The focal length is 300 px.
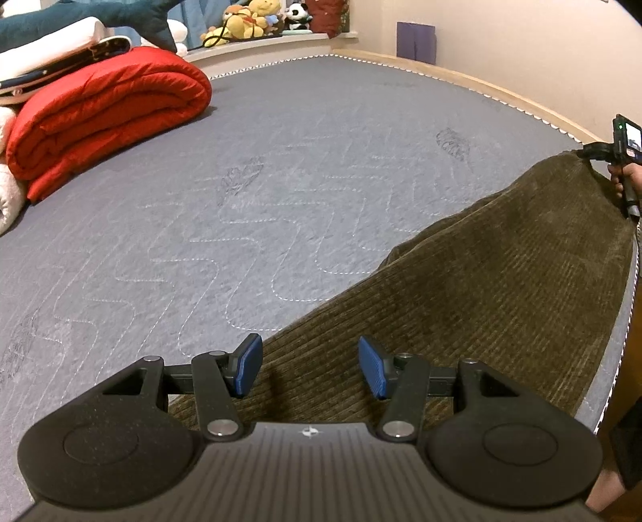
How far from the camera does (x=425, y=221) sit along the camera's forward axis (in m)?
0.35

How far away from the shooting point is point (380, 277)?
228 millimetres

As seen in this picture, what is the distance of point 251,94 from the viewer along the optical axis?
82.2cm

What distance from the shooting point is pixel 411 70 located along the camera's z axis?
1.02m

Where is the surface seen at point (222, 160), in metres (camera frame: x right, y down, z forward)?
(-0.163, -0.199, 0.507)

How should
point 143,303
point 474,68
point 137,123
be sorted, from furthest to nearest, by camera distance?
point 474,68 → point 137,123 → point 143,303

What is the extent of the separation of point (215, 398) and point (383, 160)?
0.47 m

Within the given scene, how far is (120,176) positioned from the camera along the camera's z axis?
1.719 feet

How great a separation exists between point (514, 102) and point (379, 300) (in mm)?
1018

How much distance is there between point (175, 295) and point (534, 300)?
1.230 ft

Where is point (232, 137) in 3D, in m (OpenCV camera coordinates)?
(-0.169, -0.279, 0.580)

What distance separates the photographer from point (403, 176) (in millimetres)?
428

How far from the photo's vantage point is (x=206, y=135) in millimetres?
610

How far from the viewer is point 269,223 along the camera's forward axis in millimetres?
368

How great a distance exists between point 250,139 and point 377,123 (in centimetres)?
27.5

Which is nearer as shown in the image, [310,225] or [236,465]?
[236,465]

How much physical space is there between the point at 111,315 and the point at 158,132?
61.3 centimetres

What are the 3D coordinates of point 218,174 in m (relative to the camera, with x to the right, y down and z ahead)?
(-0.157, -0.158, 0.470)

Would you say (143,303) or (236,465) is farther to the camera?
(143,303)

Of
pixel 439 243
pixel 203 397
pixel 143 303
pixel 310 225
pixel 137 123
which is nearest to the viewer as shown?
pixel 203 397

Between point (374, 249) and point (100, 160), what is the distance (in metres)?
0.75

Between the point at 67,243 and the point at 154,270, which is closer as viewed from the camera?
the point at 154,270

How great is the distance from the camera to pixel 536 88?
829mm
